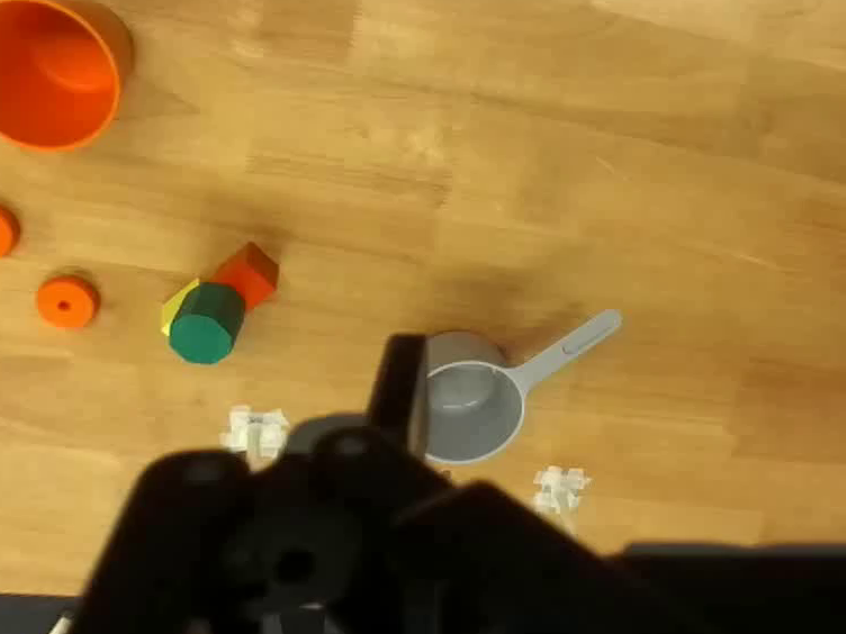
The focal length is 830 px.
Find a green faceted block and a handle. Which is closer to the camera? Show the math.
Green faceted block: pixel (205, 327), depth ≈ 50.0 cm
Handle: pixel (601, 327), depth ≈ 57.0 cm
Depths: 50.0 < 57.0
Answer: green faceted block
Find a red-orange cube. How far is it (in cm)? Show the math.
Position in the image: (250, 271)
Edges: (227, 258), (270, 296)
Span in pixels = √((270 − 227)² + (296 − 258)²) = 57 px
Real span ≈ 3.8 cm
Distance = focal length × real span ÷ span in pixels = 830 × 3.8 ÷ 57 = 55.3 cm
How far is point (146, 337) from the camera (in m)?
0.573
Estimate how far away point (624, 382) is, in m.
0.661
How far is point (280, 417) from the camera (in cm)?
61.8
